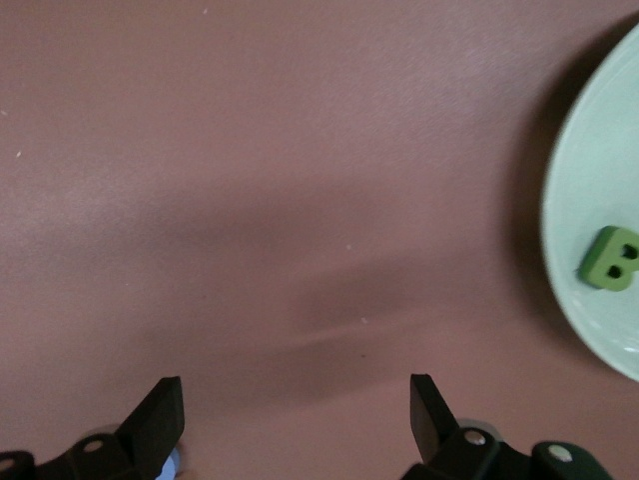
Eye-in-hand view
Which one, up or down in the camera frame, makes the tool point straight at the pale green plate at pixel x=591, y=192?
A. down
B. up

B

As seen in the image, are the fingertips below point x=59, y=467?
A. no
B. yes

A

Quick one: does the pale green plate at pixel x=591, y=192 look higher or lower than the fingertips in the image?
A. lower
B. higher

B

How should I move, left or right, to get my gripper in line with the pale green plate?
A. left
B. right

B

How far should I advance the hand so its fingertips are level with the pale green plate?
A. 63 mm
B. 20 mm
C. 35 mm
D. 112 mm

C

